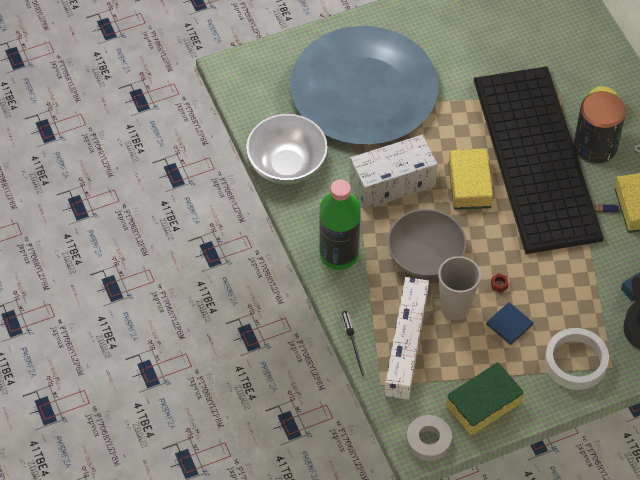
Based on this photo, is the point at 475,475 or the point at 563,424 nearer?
the point at 563,424

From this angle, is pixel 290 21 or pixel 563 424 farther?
pixel 290 21

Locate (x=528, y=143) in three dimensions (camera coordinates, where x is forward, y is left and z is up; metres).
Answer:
(3.242, -0.348, 0.161)

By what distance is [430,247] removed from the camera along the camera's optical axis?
314.5 centimetres

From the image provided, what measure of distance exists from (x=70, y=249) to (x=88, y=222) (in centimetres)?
7.4

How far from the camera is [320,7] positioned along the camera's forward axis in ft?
14.24

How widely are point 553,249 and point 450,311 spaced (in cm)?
22.0

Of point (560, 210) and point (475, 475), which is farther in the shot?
point (475, 475)

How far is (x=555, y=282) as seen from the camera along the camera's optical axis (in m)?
3.12

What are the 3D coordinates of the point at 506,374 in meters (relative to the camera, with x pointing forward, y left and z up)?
(2.984, -0.287, -0.207)

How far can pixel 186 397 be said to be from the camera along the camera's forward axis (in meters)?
3.81

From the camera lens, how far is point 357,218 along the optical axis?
3028 mm

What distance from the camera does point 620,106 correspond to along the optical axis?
3170mm

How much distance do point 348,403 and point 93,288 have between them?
578 mm

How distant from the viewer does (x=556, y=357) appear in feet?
9.98

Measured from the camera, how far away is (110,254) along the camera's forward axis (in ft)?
13.08

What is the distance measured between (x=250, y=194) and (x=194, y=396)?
48.9 cm
